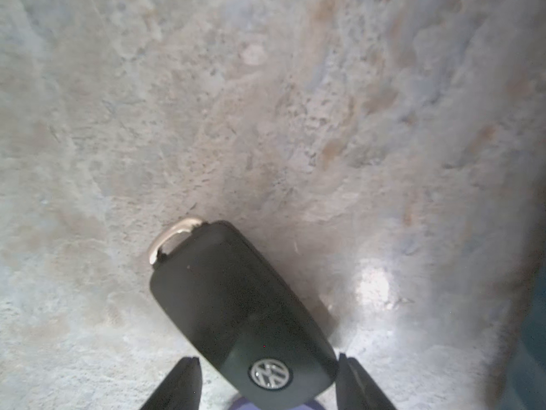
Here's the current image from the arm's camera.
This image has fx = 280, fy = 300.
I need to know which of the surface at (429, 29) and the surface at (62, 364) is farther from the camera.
surface at (62, 364)
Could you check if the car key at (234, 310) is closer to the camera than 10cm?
Yes.
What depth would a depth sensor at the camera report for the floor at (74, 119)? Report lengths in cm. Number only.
8
